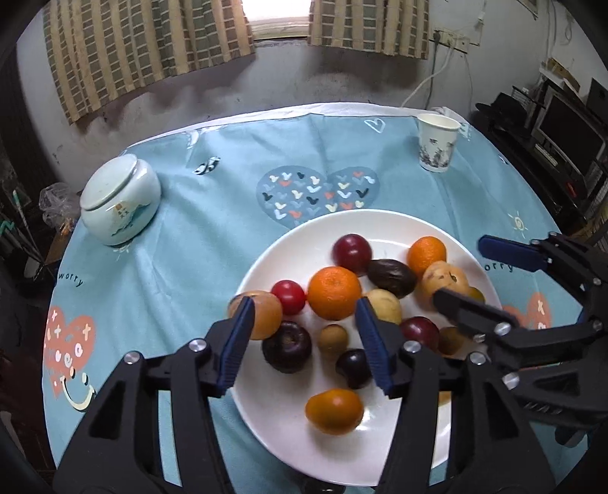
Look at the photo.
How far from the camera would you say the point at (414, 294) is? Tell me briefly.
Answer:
8.2 in.
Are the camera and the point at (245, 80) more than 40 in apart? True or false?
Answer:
False.
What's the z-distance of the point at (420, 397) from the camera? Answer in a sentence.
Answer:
Its depth is about 2.0 in.
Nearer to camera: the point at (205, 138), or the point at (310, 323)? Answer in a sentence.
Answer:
It's the point at (310, 323).
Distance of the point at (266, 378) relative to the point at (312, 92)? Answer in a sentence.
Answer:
I get 38.2 in.
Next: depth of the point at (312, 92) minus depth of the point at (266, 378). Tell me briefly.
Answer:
About 25.6 in further away.
